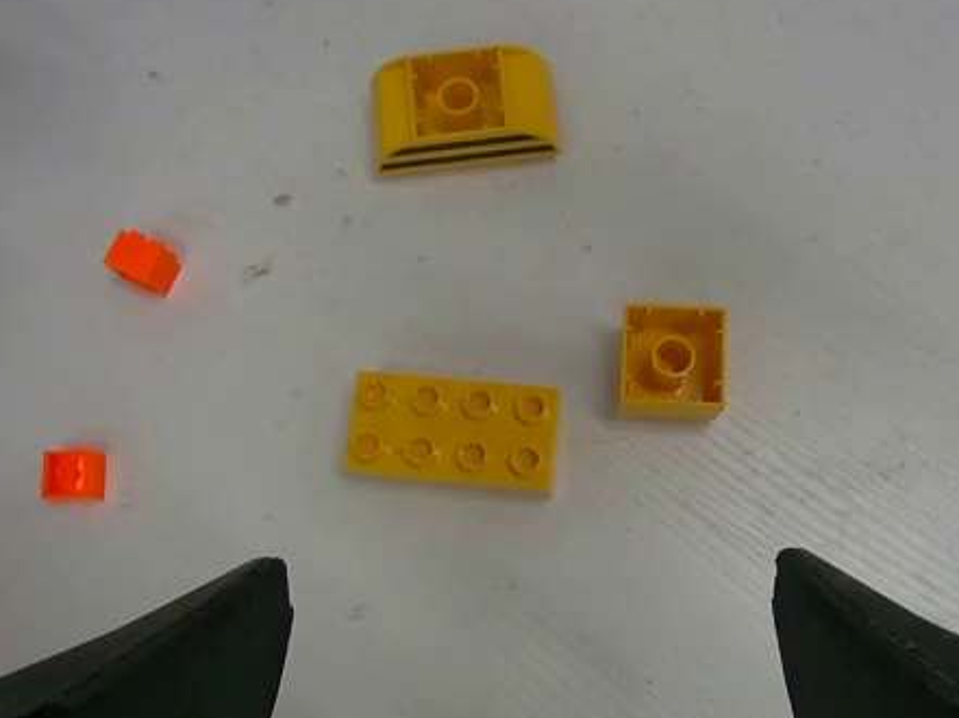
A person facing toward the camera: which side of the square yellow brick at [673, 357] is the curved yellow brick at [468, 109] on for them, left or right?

right

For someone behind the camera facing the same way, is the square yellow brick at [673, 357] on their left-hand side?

no

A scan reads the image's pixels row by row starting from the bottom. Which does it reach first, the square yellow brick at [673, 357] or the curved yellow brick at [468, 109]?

the square yellow brick

